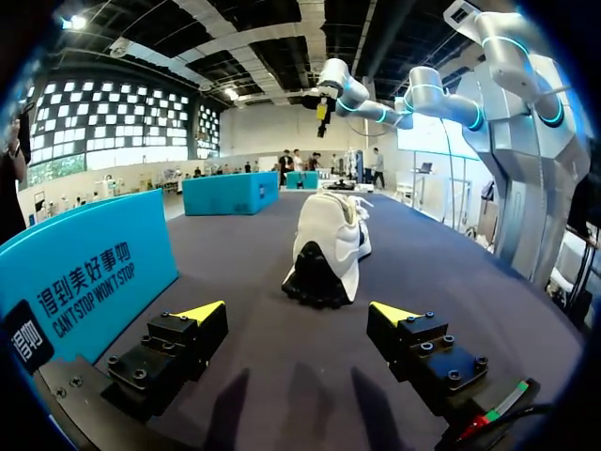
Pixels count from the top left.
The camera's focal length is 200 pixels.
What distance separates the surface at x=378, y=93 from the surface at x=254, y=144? 4.95 m
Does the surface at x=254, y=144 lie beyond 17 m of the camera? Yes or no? no
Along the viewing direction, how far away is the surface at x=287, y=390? 0.11 m
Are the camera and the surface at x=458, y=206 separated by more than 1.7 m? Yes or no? yes
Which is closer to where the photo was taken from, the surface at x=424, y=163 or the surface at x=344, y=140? the surface at x=424, y=163
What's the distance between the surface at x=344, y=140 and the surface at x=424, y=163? 3.57 m
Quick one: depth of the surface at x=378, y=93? 5.22 m
